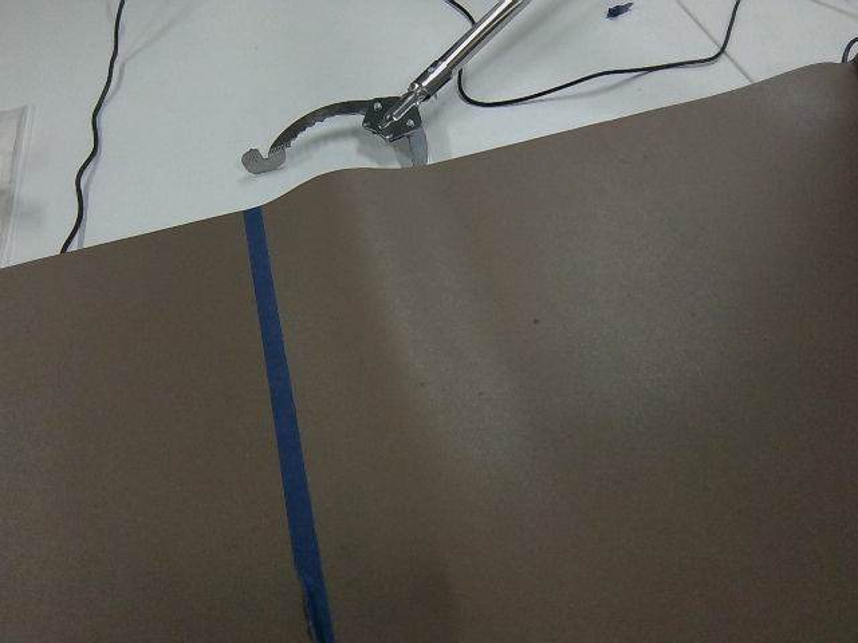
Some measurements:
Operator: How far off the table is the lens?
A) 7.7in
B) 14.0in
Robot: B
